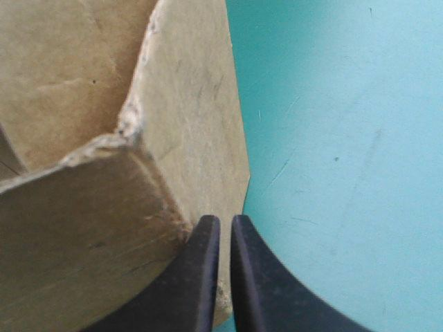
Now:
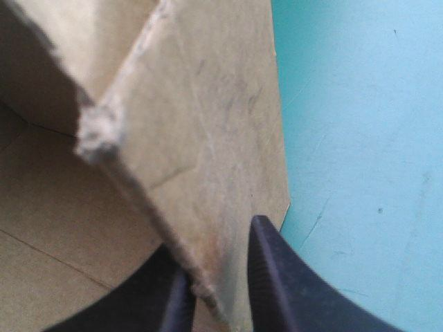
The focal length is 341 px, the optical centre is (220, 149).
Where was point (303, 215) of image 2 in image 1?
[273, 161]
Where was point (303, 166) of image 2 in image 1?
[277, 122]
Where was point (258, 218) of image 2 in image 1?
on the gripper
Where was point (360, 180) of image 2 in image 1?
[323, 134]
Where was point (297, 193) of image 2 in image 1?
[270, 144]
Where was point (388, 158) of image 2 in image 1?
[349, 117]
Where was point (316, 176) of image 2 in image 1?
[287, 130]
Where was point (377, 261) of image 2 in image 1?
[329, 198]
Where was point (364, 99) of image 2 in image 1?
[336, 67]
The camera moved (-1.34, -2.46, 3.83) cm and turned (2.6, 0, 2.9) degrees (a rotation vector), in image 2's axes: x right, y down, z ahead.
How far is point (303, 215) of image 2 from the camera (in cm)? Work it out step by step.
Same point in image 1: (273, 161)
Lens distortion: small
With the camera's turn undone = (273, 161) rotated by (-2.6, 0, -2.9) degrees = (274, 174)
Shift in y = 174 − 215 = -41 px
Pixels from centre = 174 − 149 = 25 px
Depth = (focal length × move down − pixels from centre × move ahead) / shift = (341 × (-2.46) − 25 × 3.83) / (-41) = (-838.86 − 95.75) / (-41) = -934.61 / (-41) = 22.8 cm
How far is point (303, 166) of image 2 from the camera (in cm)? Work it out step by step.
Same point in image 1: (277, 122)
Lens distortion: small
With the camera's turn undone = (277, 122) rotated by (-2.6, 0, -2.9) degrees = (276, 135)
Shift in y = 135 − 166 = -31 px
Pixels from centre = 135 − 149 = -14 px
Depth = (focal length × move down − pixels from centre × move ahead) / shift = (341 × (-2.46) − (-14) × 3.83) / (-31) = (-838.86 − (-53.62)) / (-31) = -785.24 / (-31) = 25.3 cm
